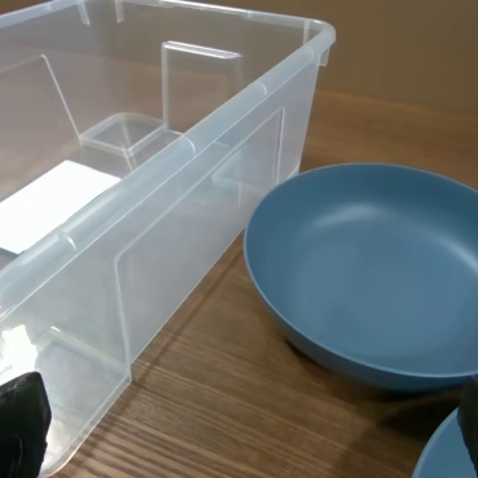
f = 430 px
Hey, can you tell whether the blue bowl at (404, 272) is left or right of the gripper in this picture?
[A] right
[B] left

A

Suppose the gripper extends 17 centimeters forward. Do the fingertips end up beyond the point level with the blue bowl at (404, 272)?
[A] No
[B] Yes

A

